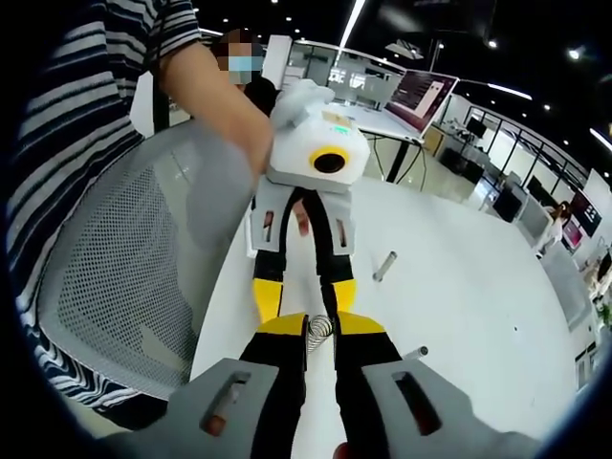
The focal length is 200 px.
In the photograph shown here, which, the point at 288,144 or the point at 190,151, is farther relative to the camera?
the point at 190,151

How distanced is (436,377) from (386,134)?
56.7 centimetres

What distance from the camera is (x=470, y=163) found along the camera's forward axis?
363.2 cm

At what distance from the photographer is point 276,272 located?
14.9 centimetres

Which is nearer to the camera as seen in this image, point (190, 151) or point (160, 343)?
point (160, 343)

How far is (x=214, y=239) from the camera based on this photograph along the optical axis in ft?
0.96

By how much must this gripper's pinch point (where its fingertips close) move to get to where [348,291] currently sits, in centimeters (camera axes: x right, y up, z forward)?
(2.6, 0.7, 3.9)

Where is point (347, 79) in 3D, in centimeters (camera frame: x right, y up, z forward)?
(84.4, 364.3, 402.1)

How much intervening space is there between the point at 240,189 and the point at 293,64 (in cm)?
532.1

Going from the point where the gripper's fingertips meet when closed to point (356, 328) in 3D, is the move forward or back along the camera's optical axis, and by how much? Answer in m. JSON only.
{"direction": "back", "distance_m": 0.041}

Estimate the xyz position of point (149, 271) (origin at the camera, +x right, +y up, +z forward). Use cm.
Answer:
(-18.8, -5.1, 17.2)

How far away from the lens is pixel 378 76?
12.669 ft

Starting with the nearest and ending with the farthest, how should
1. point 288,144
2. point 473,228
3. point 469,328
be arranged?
point 288,144
point 469,328
point 473,228

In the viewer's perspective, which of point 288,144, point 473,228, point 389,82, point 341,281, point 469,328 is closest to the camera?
point 288,144

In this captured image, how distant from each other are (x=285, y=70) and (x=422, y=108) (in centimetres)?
507.6

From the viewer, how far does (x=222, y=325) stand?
195mm

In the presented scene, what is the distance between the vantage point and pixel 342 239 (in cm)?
17.5

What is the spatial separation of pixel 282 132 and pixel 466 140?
17.940 ft

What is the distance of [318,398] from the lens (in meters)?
0.15

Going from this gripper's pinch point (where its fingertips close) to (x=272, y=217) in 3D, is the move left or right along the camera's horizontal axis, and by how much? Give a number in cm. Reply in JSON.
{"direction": "left", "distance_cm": 3.6}

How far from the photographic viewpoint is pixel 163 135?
0.633ft

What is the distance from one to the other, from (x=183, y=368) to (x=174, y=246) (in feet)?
0.51

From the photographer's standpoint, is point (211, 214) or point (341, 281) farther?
point (211, 214)

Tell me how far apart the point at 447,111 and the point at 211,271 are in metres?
6.27

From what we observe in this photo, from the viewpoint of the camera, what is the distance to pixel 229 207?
33.9cm

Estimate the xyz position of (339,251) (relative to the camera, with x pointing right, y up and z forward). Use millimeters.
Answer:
(22, -22, 171)

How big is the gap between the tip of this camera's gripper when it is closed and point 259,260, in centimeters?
6.2
